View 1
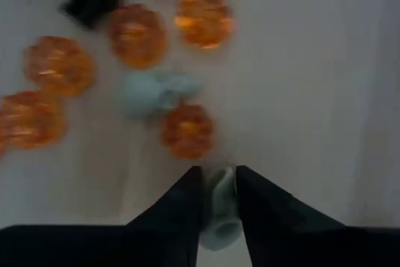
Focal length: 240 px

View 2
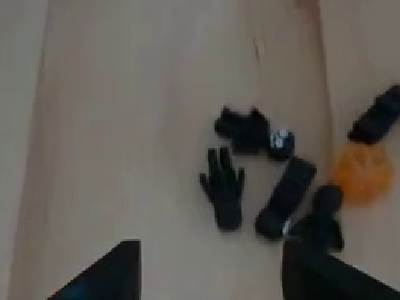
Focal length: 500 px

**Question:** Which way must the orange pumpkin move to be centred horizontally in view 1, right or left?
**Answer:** right

